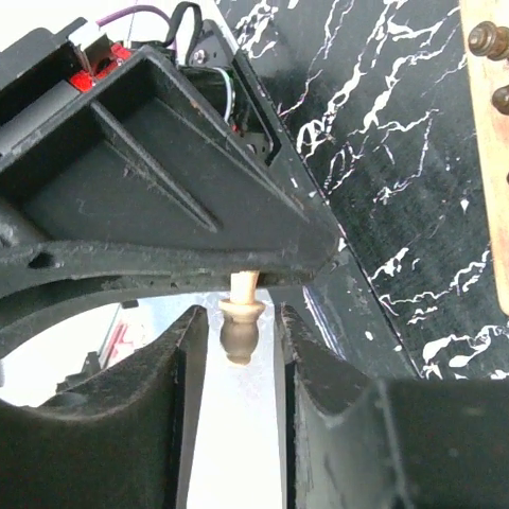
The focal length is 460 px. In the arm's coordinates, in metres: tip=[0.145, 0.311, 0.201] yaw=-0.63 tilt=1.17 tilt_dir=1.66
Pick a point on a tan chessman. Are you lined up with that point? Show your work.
Tan chessman: pixel (241, 310)
Spot straight below the gripper: (504, 272)
Error right in the image: about 0.007 m (as if seen from straight overhead; perspective puts the point's pixel left of the landing spot)
Error up in the image: about 0.003 m
Image right, in the arm's axes = (cos(yaw), sin(yaw)) = (cos(-0.63), sin(-0.63)) = (0.808, -0.589)
Image up, in the arm's axes = (-sin(yaw), cos(yaw)) = (0.589, 0.808)
Move = error right * image right + error up * image up = 0.007 * (0.808, -0.589) + 0.003 * (0.589, 0.808) = (0.007, -0.002) m
New position = tip + move = (0.145, 0.311) + (0.007, -0.002) = (0.152, 0.309) m
Length of the move = sqrt(0.007^2 + (-0.002)^2) = 0.007 m
Lined up (within 0.02 m)? 0.007 < 0.02, so yes
